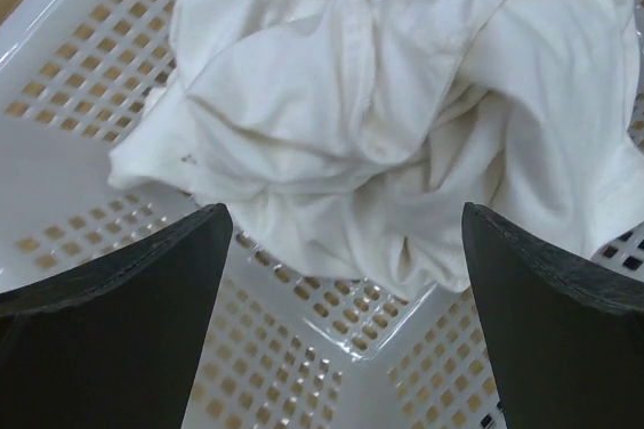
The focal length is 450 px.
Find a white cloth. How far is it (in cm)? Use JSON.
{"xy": [345, 118], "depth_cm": 18.9}
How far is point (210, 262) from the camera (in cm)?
13.5
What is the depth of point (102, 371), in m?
0.079
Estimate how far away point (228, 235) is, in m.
0.157
